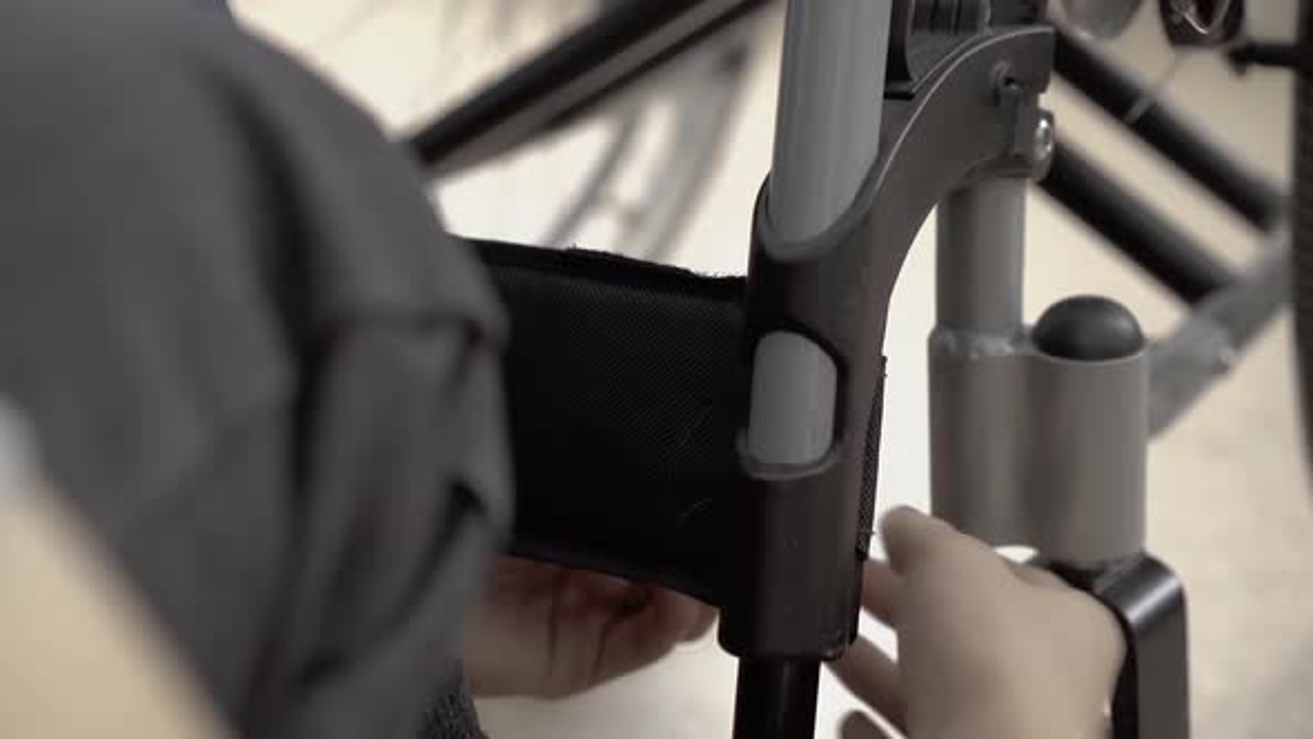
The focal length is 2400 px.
Input: Give an estimate of the overall length of the black rubber cap at pixel x=1089, y=330.
Output: About 3.1 centimetres.
Input: What size is the metal bracket at pixel x=851, y=330 along its longest edge?
Output: About 16.4 centimetres.
Input: I want the one farther from the camera, the black rubber cap at pixel x=1089, y=330 or the metal bracket at pixel x=851, y=330.
Output: The black rubber cap.
